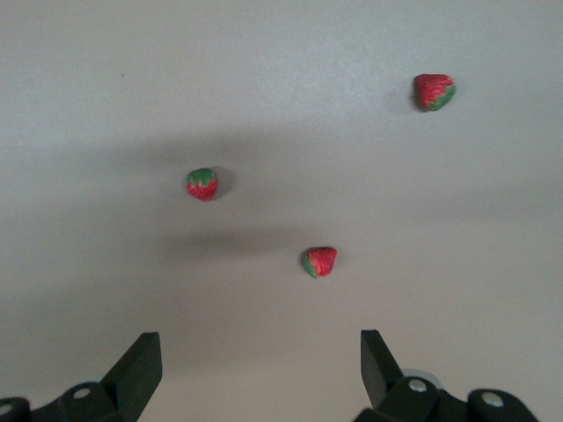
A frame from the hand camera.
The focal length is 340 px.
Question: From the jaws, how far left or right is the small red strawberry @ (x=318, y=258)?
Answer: 5.0 centimeters right

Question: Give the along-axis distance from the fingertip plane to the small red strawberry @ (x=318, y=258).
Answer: 20.5 centimeters

